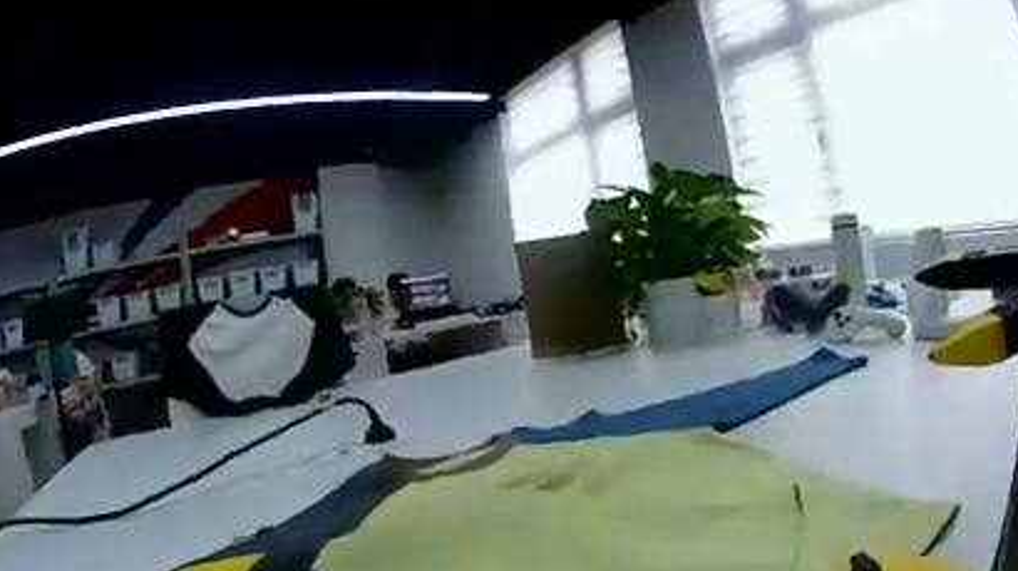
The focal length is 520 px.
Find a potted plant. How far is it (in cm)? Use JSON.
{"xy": [681, 237], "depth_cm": 97.8}
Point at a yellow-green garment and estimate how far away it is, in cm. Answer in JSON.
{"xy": [659, 554], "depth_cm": 26.4}
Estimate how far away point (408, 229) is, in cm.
528.6
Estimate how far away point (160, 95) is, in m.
2.62
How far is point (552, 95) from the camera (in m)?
3.88
